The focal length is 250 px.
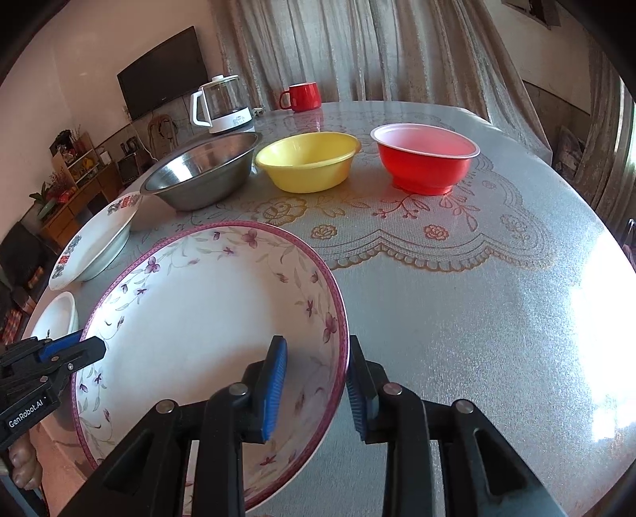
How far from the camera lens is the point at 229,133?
0.56 metres

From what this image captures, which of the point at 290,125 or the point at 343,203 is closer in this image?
the point at 343,203

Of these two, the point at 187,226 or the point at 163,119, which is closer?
the point at 187,226

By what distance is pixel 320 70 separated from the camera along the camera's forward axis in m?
1.26

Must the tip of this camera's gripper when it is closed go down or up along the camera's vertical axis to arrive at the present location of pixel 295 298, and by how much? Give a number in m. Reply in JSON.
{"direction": "up", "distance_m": 0.024}

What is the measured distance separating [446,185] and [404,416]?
0.717 feet

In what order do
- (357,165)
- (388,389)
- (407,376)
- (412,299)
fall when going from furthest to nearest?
(357,165)
(412,299)
(407,376)
(388,389)

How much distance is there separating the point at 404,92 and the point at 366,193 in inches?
68.28

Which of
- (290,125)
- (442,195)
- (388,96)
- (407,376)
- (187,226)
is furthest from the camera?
(388,96)

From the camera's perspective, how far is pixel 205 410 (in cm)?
6.3

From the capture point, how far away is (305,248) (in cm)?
14.8

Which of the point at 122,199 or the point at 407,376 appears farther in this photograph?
the point at 122,199

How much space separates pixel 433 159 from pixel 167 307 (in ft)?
0.82

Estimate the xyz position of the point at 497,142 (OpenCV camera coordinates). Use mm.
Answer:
(372, -273, 330)

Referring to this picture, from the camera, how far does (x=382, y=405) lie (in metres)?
0.07

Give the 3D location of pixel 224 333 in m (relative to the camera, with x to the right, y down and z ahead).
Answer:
(-0.056, 0.035, 0.146)

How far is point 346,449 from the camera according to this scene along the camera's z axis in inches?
3.75

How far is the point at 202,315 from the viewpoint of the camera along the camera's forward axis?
15.8 cm

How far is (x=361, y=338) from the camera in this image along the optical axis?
0.443ft

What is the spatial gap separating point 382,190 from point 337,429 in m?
0.22

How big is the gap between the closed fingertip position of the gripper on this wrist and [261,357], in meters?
0.03

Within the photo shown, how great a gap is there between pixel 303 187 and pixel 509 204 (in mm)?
232

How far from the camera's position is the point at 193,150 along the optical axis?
30.2 cm

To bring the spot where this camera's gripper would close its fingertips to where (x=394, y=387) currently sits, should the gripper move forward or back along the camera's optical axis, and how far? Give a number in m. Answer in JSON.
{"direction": "back", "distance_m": 0.055}

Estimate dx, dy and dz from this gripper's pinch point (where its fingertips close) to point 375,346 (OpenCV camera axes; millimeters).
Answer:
(34, 2, 1)

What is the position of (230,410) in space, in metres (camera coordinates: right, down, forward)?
(-0.025, 0.041, 0.065)

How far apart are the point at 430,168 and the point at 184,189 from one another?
0.804 feet
